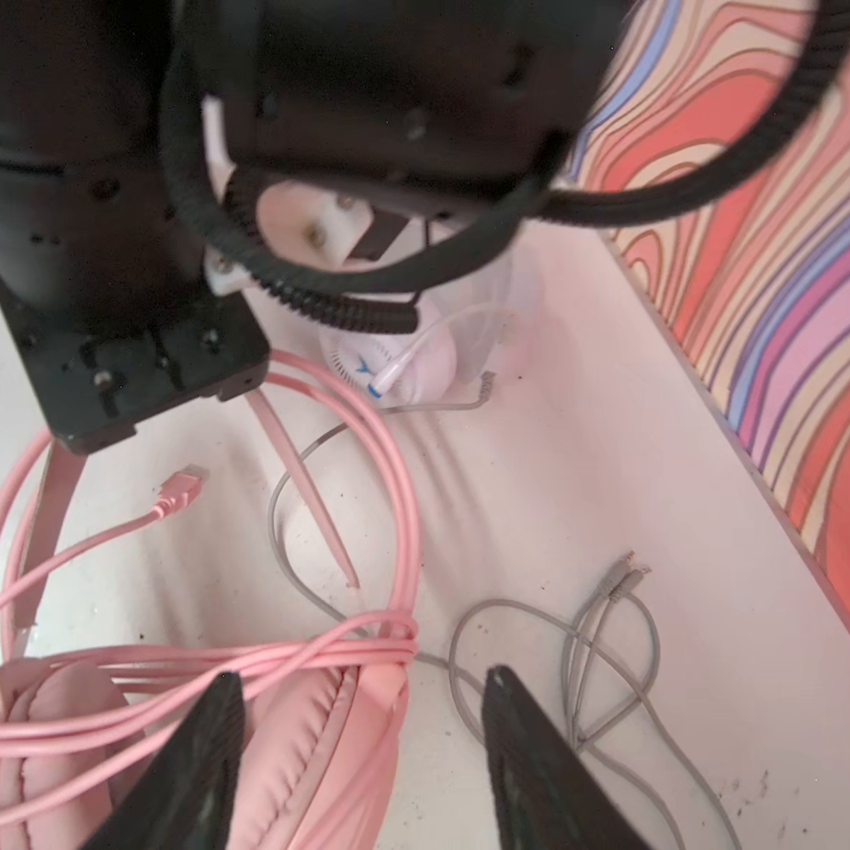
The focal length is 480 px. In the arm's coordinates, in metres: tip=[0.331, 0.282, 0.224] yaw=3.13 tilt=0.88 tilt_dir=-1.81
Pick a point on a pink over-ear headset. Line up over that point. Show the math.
Pink over-ear headset: at (44, 739)
Spot straight below the gripper: (303, 666)
Gap right in the image: about -0.075 m
Gap up in the image: about -0.016 m
Image right, in the arm's axes = (cos(yaw), sin(yaw)) = (cos(3.13), sin(3.13)) = (-1.000, 0.012)
Image up, in the arm's axes = (-sin(yaw), cos(yaw)) = (-0.012, -1.000)
Move = gap right * image right + gap up * image up = -0.075 * (-1.000, 0.012) + (-0.016) * (-0.012, -1.000) = (0.075, 0.015) m
Target = tip + move = (0.331, 0.282) + (0.075, 0.015) = (0.406, 0.297) m
Length of the move = sqrt(0.075^2 + 0.015^2) = 0.076 m
Lined up before moving (within 0.02 m)? 0.076 >= 0.02, so no
